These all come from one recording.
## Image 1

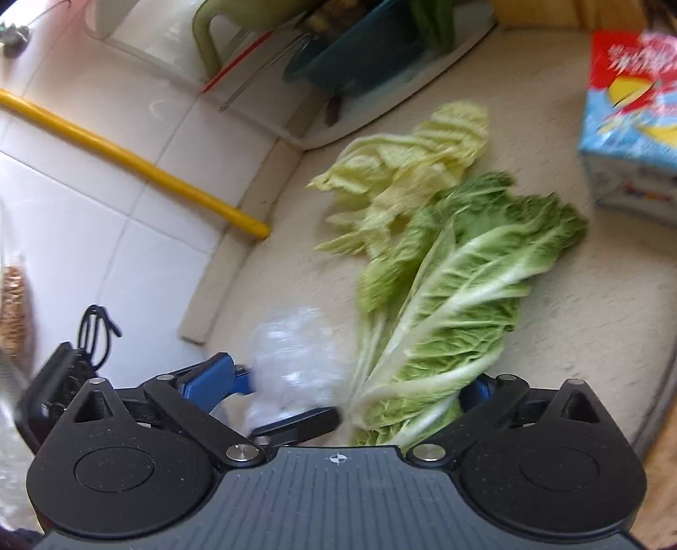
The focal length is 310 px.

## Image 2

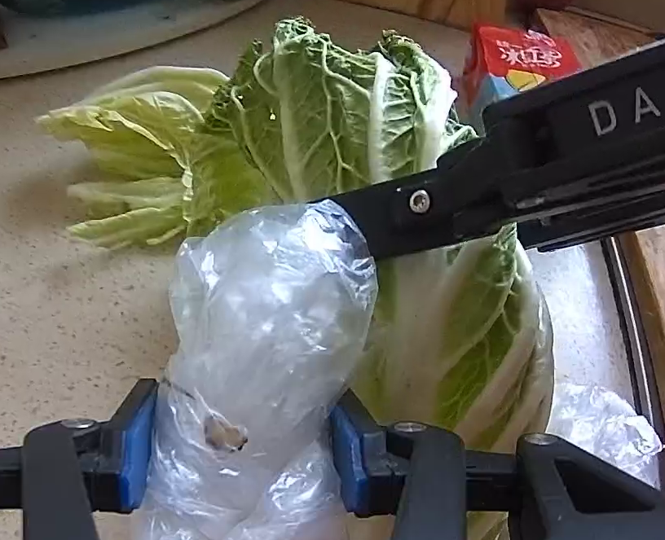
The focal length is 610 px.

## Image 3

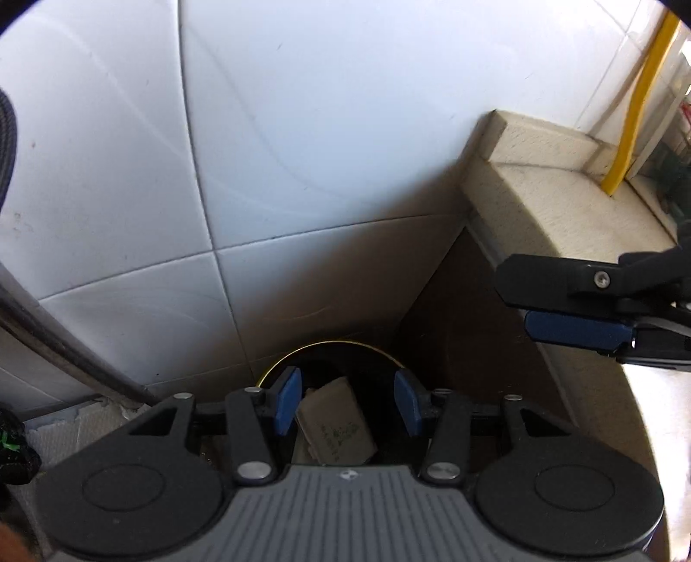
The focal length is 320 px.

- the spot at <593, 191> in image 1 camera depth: 0.11 m
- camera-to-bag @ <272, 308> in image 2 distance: 0.13 m
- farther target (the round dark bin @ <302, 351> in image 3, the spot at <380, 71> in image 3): the round dark bin @ <302, 351> in image 3
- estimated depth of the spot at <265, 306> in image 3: 0.31 m
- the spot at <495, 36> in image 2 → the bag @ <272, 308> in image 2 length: 0.28 m
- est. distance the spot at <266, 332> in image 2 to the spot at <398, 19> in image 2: 0.35 m
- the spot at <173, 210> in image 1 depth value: 0.36 m
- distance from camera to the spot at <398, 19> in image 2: 0.42 m
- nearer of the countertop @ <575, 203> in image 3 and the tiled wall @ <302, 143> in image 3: the tiled wall
